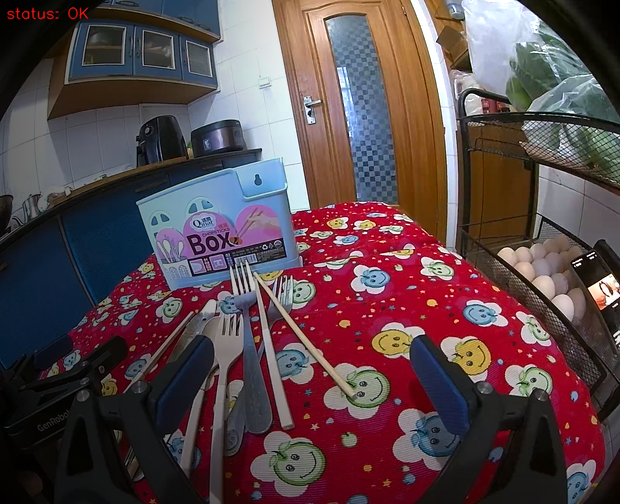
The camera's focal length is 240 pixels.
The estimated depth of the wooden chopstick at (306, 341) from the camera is 6.5 inches.
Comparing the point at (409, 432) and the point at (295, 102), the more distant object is the point at (295, 102).
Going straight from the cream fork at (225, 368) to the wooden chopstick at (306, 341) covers 2.5 inches.
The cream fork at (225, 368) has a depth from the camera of 6.0 inches.
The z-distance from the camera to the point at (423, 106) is 39.1 inches.
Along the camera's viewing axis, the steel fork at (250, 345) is 7.0 inches out.
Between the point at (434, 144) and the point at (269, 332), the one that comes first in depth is the point at (269, 332).
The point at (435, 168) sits 45.4 inches from the camera.
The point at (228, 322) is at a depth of 7.9 inches.
